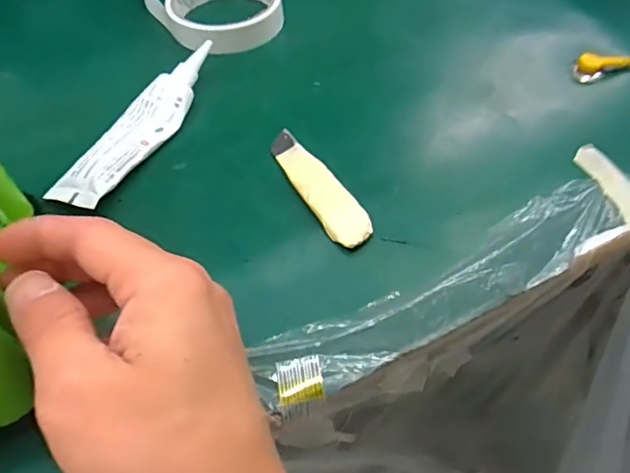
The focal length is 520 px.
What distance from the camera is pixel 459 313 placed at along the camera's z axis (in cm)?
25.3

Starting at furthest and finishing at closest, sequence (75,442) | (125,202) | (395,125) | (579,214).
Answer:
(395,125), (125,202), (579,214), (75,442)

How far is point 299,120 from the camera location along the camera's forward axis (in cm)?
61.6

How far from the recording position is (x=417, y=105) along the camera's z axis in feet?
1.88

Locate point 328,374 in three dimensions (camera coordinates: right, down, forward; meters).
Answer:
(0.007, 0.063, 0.240)

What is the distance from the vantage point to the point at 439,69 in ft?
1.82

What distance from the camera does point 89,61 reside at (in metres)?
0.53

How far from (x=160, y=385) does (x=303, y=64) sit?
0.50 meters

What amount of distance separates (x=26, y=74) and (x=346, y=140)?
12.74 inches

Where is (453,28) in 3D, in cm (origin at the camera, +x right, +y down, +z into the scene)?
(14.8, -22.1, 54.3)

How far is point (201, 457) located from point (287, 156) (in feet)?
0.66

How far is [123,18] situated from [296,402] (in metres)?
0.43

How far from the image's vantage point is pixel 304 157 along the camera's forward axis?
32.5 cm

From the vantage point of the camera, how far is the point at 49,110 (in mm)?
524

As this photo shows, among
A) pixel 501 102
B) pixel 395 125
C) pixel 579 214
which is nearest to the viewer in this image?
pixel 579 214

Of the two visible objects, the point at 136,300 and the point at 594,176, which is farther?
the point at 594,176

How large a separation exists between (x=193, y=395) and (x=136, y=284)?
4.3 centimetres

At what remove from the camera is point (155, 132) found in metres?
0.34

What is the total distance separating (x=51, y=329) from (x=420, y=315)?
0.502 feet

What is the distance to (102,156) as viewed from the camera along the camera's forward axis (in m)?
0.32

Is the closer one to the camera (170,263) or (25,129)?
(170,263)

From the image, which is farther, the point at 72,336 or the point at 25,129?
the point at 25,129

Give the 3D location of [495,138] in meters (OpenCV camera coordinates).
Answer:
(0.183, -0.099, 0.516)
